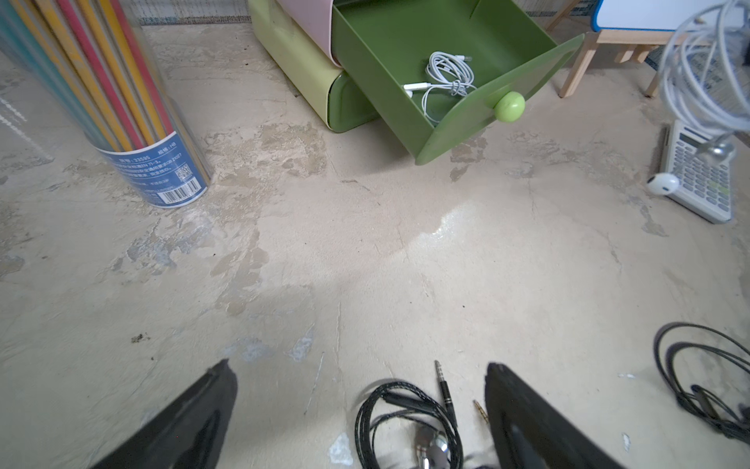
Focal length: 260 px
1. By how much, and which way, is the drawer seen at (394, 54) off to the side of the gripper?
right: 3.2 centimeters
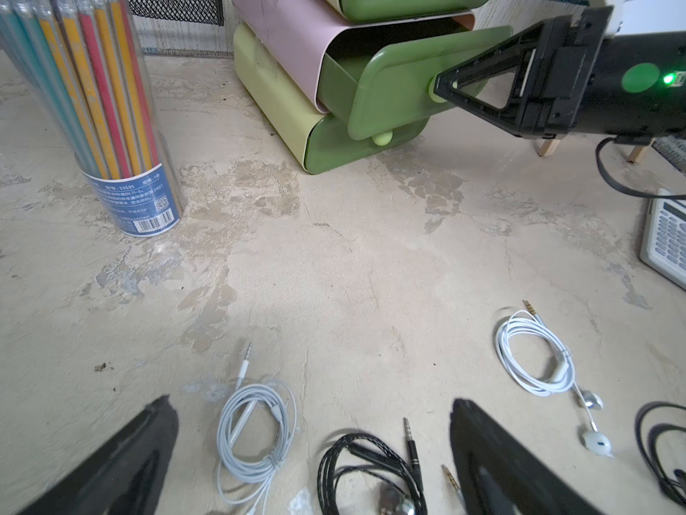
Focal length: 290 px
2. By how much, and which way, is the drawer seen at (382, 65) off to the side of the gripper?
right: 5.0 centimeters
